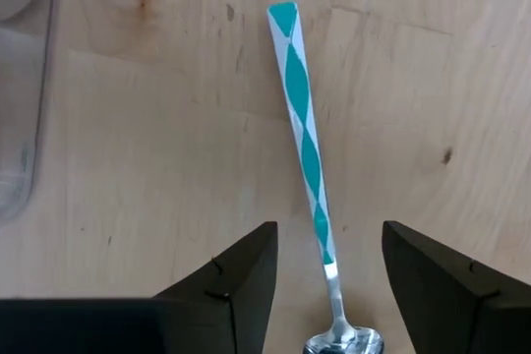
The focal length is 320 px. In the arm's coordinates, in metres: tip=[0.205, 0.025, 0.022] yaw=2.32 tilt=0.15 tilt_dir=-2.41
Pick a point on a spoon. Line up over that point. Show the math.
Spoon: pixel (307, 147)
Going straight down, the gripper lands at: (326, 219)
Offset right in the picture ≈ -0.008 m
Offset up in the picture ≈ 0.028 m
Picture right, in the arm's axes = (cos(yaw), sin(yaw)) = (cos(2.32), sin(2.32)) = (-0.681, 0.732)
Picture up, in the arm's axes = (-sin(yaw), cos(yaw)) = (-0.732, -0.681)
Move = offset right × picture right + offset up × picture up = -0.008 × (-0.681, 0.732) + 0.028 × (-0.732, -0.681) = (-0.015, -0.025) m
Target = tip + move = (0.205, 0.025) + (-0.015, -0.025) = (0.190, 0.000) m
Length of the move = √((-0.015)² + (-0.025)²) = 0.029 m
Lined up already (within 0.02 m)? 0.029 ≥ 0.02, so no
